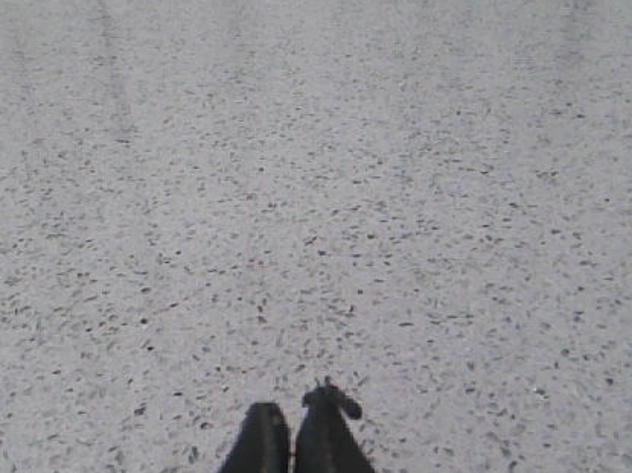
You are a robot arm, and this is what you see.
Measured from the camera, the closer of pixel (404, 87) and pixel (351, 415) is pixel (351, 415).
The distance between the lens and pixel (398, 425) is 0.172 meters.
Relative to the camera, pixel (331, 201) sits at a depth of 0.253 meters.
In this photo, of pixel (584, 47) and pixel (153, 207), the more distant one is pixel (584, 47).
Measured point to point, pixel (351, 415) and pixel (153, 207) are 0.118 meters apart.
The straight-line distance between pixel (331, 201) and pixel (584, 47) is 0.173 meters.
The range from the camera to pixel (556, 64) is 0.340 meters.
